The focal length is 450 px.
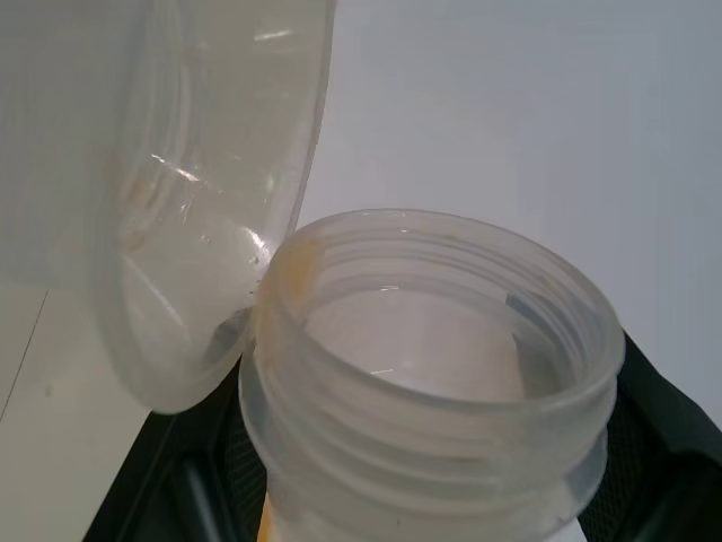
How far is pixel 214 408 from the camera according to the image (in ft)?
0.22

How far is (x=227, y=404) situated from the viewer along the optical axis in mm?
66

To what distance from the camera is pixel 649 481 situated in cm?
6.4

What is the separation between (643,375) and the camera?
0.07 meters

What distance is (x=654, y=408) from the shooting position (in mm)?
65

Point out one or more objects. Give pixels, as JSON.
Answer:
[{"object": "funnel", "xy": [216, 203]}]

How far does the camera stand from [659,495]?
6.3 cm
